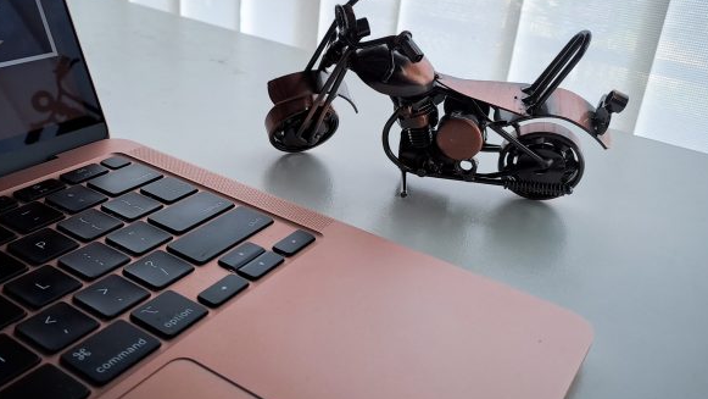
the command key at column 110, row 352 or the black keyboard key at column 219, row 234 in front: command key
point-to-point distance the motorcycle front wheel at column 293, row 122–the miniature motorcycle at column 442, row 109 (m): 0.061
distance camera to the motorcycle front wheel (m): 0.368
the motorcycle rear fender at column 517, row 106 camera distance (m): 0.330
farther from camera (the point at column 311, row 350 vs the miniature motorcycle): miniature motorcycle
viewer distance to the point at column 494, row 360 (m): 0.244
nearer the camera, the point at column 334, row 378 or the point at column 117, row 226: point at column 334, row 378
